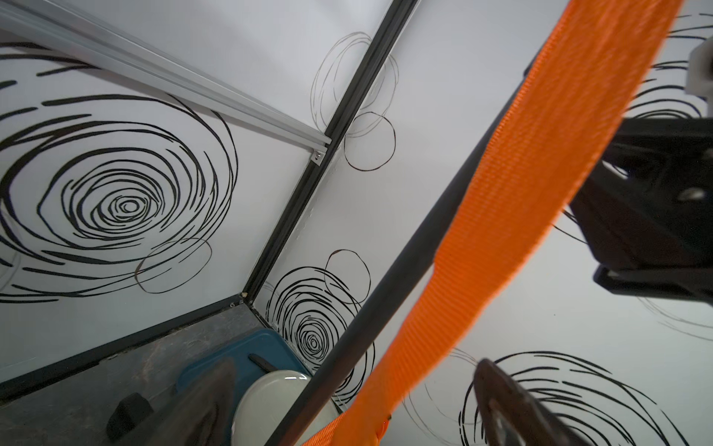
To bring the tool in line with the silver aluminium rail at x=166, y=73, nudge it left.
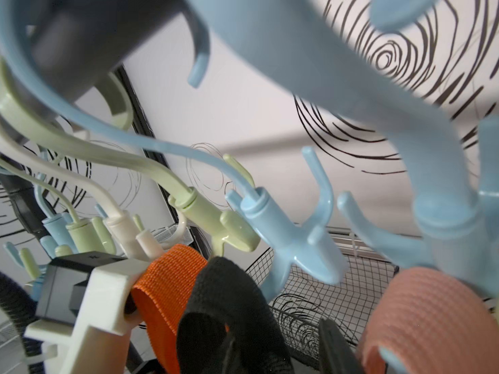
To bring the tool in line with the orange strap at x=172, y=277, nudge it left.
